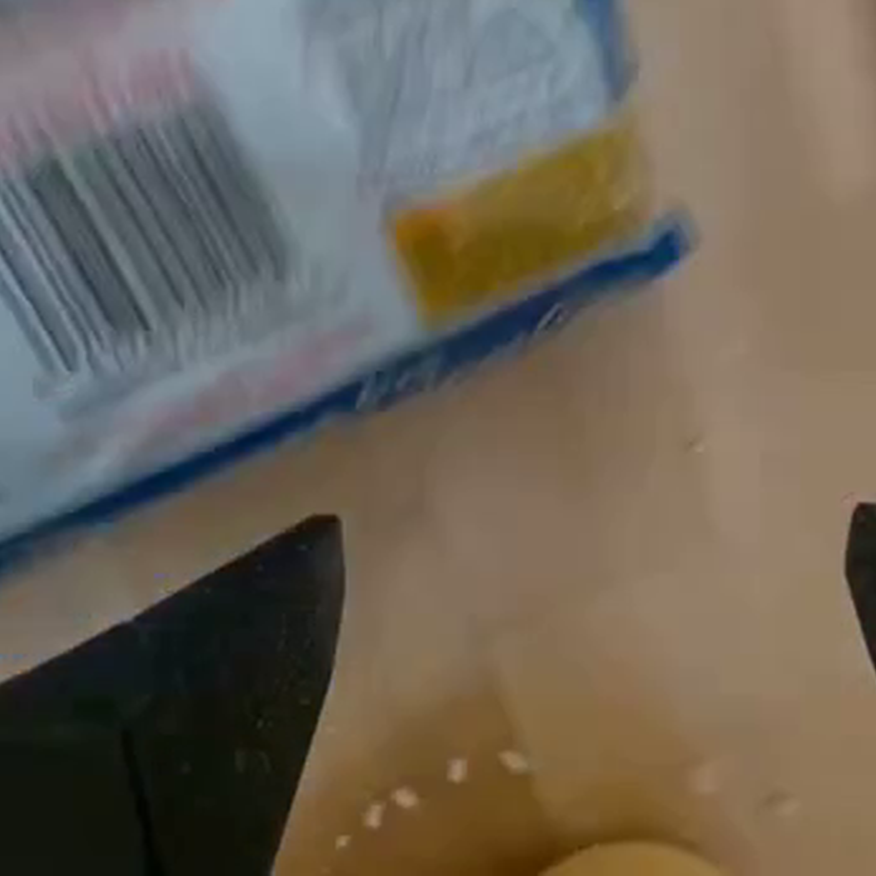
Tell me the end-effector-frame translation to the blue packet at 142,246. (Unit: cm) Just the number. Use signs: + is right and down and forward. (-5.2, -4.1, -0.3)
